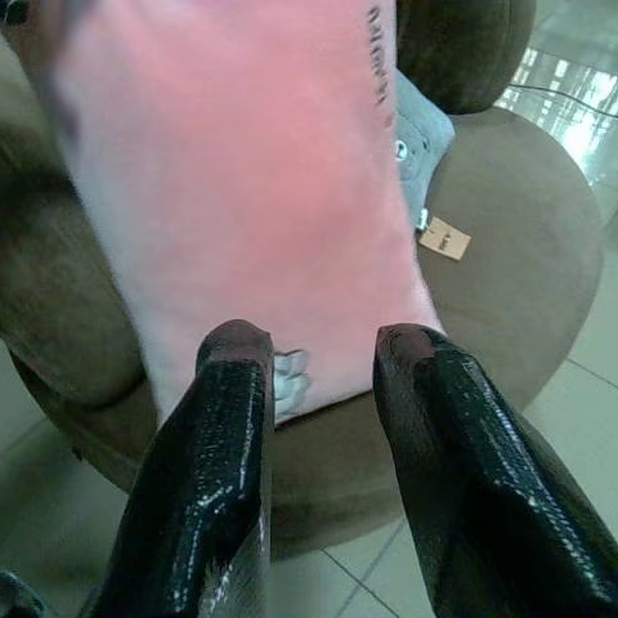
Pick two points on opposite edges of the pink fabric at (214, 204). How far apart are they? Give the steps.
Real size ≈ 20.7 cm
Opposite edges: (93, 222), (397, 178)
Size in the image = √((397 - 93)² + (222 - 178)²) = 307 px
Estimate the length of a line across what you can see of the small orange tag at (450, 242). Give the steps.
Real size ≈ 4.7 cm
Opposite edges: (425, 229), (465, 250)
Size in the image = √((465 - 425)² + (250 - 229)²) = 45 px
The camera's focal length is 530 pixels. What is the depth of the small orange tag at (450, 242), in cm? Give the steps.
Distance from the camera = focal length × real size / size in the image = 530 × 4.7 / 45 = 55.4 cm
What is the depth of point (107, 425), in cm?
48.7
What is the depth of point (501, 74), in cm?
77.8
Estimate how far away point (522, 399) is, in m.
0.487
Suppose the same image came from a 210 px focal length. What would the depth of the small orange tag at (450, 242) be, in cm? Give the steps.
Distance from the camera = focal length × real size / size in the image = 210 × 4.7 / 45 = 21.9 cm
